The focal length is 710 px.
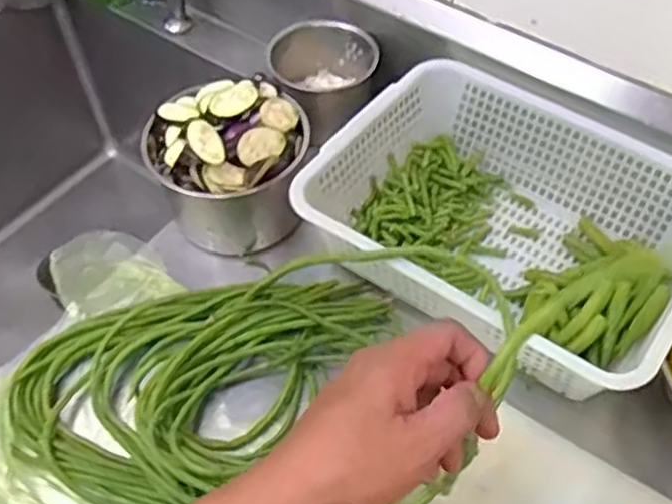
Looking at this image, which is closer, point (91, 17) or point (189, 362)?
point (189, 362)

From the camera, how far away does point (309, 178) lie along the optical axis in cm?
75.2

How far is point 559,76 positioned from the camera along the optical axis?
85.8cm

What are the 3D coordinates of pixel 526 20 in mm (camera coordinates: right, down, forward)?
(212, -256, 795)

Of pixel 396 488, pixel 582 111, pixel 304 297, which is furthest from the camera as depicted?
pixel 582 111

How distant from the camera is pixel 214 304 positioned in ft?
2.45

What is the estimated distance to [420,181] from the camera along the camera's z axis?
32.92 inches

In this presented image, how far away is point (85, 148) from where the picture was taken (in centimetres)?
135.4

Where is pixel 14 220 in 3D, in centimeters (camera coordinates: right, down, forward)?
(-56.8, -5.3, 129.5)

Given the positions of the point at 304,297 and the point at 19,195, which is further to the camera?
the point at 19,195

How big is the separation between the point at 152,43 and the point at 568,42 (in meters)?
0.79

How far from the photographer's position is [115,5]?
1.19 metres

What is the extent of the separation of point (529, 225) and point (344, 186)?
23.2 centimetres

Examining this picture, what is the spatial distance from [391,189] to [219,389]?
0.979 ft

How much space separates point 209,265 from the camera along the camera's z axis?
0.85 m

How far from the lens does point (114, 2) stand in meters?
1.19

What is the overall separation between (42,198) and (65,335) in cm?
67.0

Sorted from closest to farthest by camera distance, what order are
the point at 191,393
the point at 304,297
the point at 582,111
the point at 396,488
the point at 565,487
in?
1. the point at 396,488
2. the point at 565,487
3. the point at 191,393
4. the point at 304,297
5. the point at 582,111

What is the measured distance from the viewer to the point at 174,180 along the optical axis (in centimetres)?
75.7

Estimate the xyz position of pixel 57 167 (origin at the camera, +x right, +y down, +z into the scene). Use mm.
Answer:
(-502, -150, 1325)

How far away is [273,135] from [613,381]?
421 mm

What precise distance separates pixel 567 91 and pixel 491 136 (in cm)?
10.3

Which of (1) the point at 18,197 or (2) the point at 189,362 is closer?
(2) the point at 189,362
